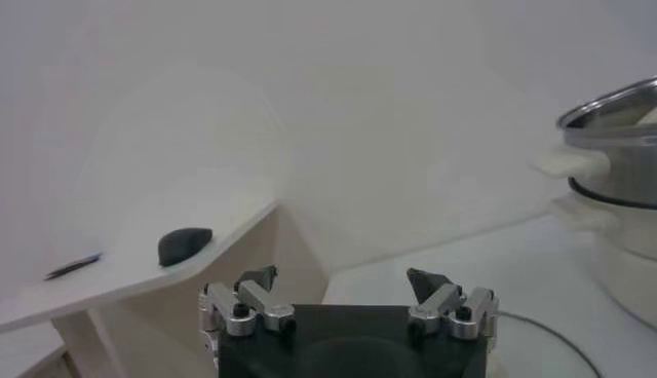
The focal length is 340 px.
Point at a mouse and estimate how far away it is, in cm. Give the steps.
Pixel: (183, 241)
Edge pixels: (158, 252), (211, 235)
Size in the image = sqrt((211 - 158)**2 + (252 - 235)**2) = 56 px
Physical size ~ 8.4 cm
Depth = focal length * physical size / size in the image = 340 * 8.4 / 56 = 51.0 cm
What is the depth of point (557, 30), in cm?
57.7
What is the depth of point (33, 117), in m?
0.80
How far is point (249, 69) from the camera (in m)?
0.68
